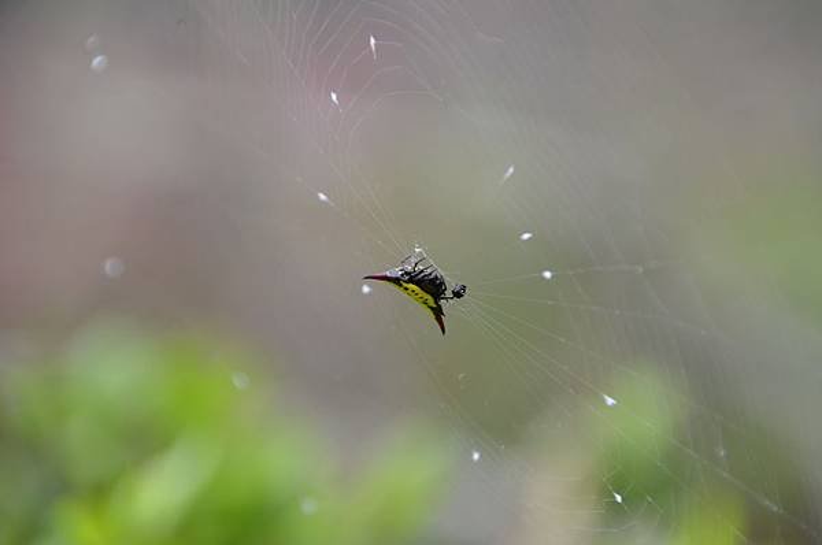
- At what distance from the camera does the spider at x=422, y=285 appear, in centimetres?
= 22.8
